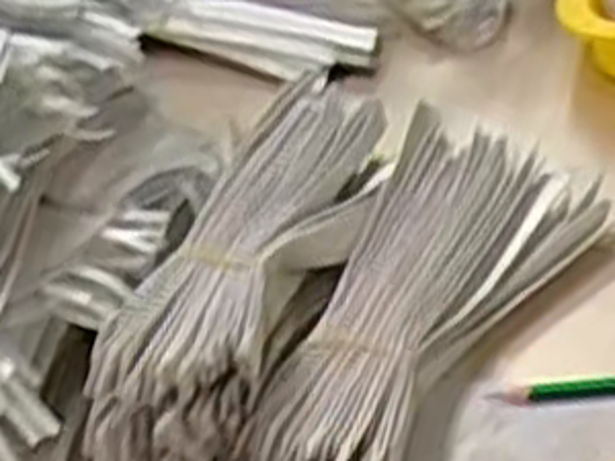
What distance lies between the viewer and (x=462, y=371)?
577mm

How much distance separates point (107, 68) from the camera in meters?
0.55

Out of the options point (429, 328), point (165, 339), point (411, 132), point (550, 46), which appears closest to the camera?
point (165, 339)

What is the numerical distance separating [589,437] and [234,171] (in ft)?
0.63

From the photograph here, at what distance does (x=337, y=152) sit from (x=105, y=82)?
117 millimetres

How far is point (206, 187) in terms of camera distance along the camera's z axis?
603 millimetres

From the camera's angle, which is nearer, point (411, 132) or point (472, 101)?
point (411, 132)

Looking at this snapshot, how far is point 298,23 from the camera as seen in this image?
0.78m

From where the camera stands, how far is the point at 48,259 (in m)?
0.53

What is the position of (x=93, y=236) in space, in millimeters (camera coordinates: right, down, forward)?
(-80, 2, 543)

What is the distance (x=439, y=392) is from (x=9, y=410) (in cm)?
16.8

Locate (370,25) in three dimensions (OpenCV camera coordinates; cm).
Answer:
(3.5, -11.5, 80.2)

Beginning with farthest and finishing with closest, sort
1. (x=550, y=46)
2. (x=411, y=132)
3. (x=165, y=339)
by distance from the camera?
(x=550, y=46), (x=411, y=132), (x=165, y=339)

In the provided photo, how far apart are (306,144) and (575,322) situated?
0.458 ft

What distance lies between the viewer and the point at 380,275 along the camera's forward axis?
1.896 ft

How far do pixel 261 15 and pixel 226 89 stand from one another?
0.04 meters

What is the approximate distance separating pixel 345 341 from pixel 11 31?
171 millimetres

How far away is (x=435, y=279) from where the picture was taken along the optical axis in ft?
1.94

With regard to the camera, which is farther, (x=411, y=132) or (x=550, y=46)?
(x=550, y=46)

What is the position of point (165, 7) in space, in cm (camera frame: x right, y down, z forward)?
(-7.7, -12.1, 78.4)

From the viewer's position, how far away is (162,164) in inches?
22.92

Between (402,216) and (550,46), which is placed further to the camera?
(550,46)

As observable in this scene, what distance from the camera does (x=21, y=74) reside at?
539 millimetres
